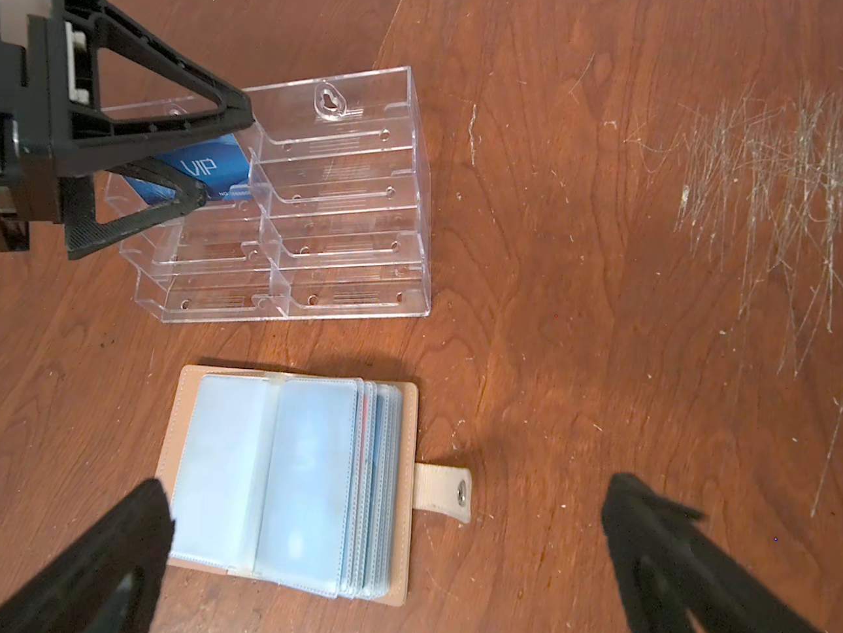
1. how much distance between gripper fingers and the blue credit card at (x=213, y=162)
0.203 m
